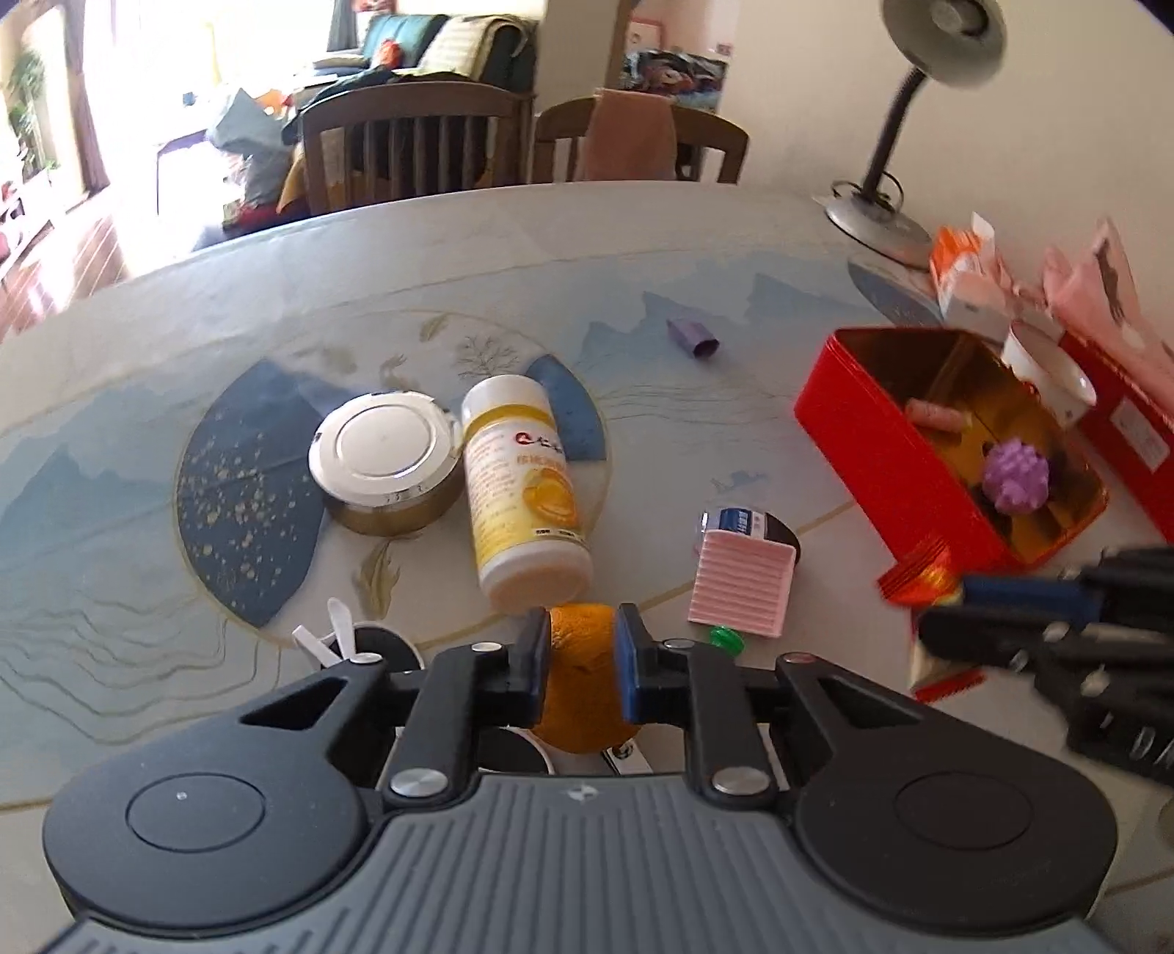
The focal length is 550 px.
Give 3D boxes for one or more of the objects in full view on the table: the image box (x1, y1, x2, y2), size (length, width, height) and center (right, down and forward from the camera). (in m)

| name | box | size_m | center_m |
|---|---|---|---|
| white yellow bottle | [461, 375, 592, 614] | [0.103, 0.041, 0.043] | [-0.031, 0.009, 0.236] |

